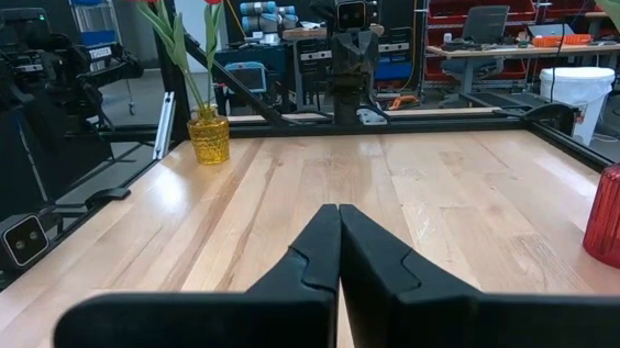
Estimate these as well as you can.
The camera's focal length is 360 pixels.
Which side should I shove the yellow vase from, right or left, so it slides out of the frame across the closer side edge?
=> Right
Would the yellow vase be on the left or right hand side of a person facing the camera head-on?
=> Right
